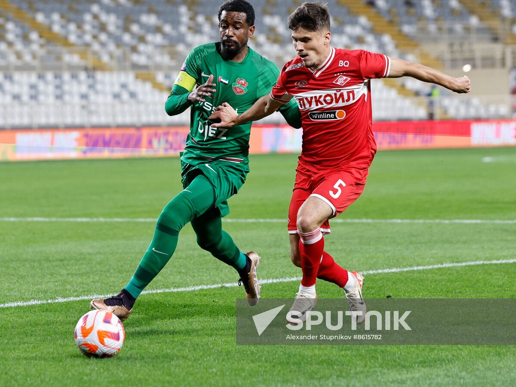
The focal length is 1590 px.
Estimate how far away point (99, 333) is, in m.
8.000
